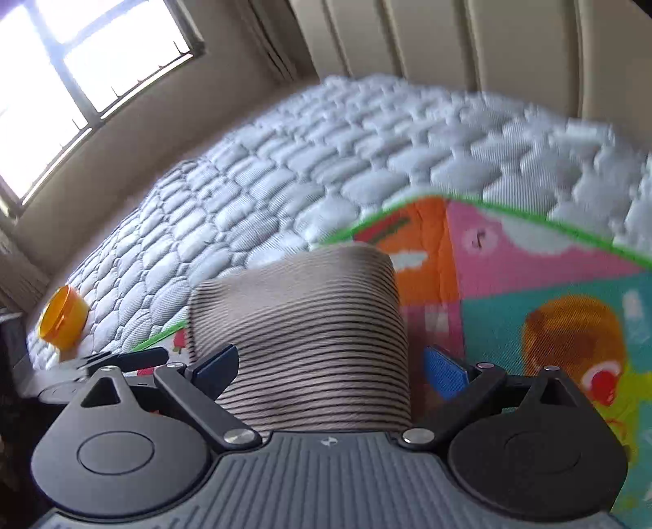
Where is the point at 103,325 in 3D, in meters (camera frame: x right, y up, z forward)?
(-0.358, -0.080, 0.382)

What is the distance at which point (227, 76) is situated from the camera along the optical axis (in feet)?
4.012

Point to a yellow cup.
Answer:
(63, 313)

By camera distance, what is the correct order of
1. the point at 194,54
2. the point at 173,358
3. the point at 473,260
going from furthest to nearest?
the point at 194,54 > the point at 173,358 > the point at 473,260

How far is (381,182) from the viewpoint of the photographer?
33.3 cm

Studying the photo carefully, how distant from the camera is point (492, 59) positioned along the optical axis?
329 millimetres

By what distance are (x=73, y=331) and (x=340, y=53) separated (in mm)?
818

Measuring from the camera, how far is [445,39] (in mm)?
368

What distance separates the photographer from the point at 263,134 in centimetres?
55.8

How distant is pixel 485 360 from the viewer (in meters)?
0.174

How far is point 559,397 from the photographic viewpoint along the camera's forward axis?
6.7cm

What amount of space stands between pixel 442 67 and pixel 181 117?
4.256 ft

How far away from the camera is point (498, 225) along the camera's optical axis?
22.5 centimetres

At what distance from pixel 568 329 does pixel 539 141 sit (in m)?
0.248

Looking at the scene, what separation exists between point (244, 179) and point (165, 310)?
0.247 meters

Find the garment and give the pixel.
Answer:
[302, 326]

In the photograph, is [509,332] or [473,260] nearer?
[509,332]

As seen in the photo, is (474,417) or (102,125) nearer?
(474,417)

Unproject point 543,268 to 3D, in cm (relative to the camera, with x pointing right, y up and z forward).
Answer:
(16.2, 0.5, 18.8)
